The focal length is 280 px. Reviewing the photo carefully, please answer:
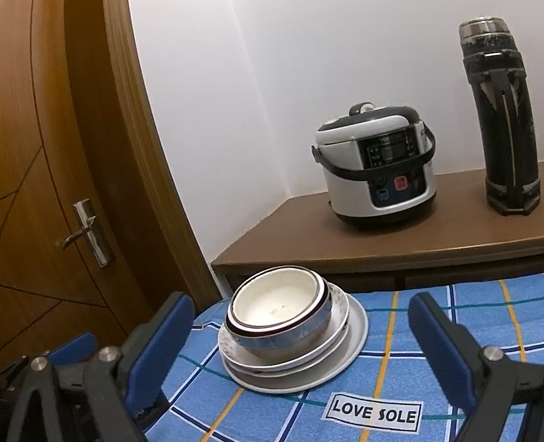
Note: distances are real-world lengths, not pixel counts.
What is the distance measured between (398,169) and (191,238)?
39.6 centimetres

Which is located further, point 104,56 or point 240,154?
point 240,154

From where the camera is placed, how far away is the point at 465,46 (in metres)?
0.308

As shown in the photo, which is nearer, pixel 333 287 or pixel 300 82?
pixel 333 287

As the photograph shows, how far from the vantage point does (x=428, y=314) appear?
0.086m

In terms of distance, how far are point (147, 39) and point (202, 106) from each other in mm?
206

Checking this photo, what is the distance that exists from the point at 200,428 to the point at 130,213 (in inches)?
16.49

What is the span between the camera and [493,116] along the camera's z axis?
308 mm

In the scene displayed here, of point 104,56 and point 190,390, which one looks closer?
point 190,390

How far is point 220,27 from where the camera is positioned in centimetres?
64.8

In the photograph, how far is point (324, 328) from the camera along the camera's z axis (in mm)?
279

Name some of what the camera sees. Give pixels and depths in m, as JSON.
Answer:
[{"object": "white rice cooker", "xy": [378, 175], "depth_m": 0.414}, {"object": "tall black flask", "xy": [506, 120], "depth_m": 0.280}, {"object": "larger plain white plate", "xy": [353, 344], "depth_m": 0.307}, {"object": "brown sideboard", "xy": [467, 234], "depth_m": 0.350}]

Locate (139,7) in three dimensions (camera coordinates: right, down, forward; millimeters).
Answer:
(-296, -446, 418)

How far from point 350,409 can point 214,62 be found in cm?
74.8

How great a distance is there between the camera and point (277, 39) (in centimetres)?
70.1

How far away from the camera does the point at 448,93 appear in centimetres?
55.9

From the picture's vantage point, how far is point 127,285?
2.000 ft

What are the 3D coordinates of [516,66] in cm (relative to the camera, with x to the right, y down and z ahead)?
(35.8, -23.4, 24.8)
